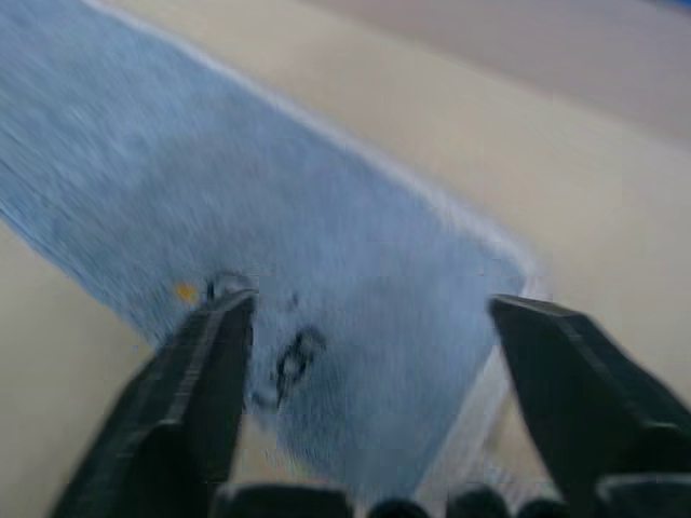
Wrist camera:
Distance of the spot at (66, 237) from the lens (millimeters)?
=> 159 millimeters
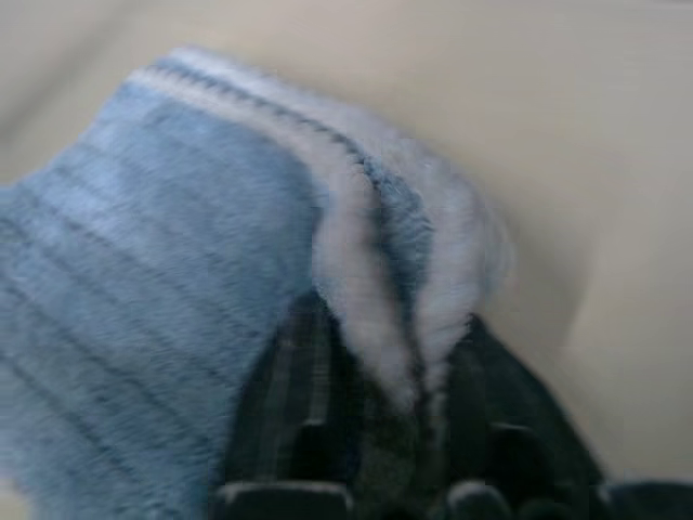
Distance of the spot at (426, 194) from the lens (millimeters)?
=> 87 millimeters
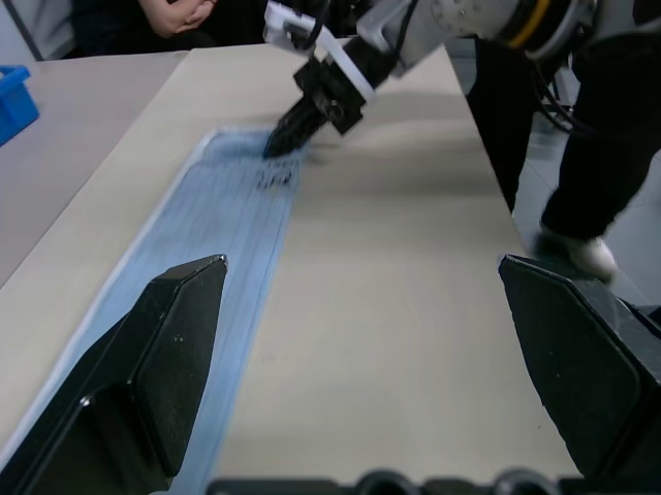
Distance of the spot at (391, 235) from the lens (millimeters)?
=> 307 millimeters
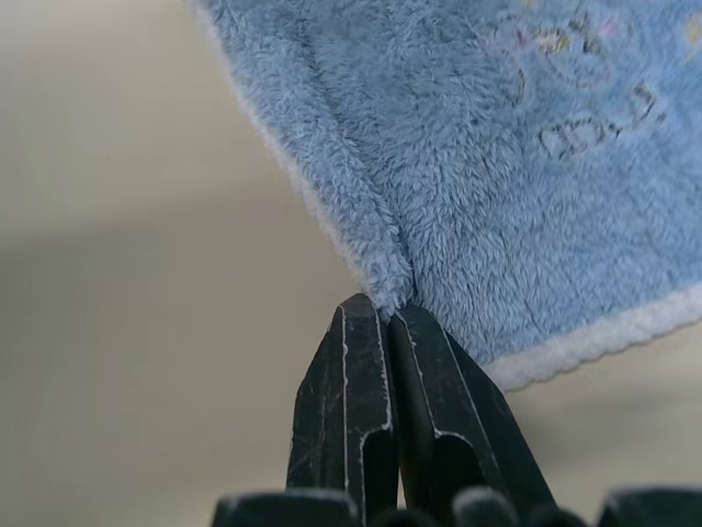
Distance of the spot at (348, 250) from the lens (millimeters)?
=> 92 millimeters
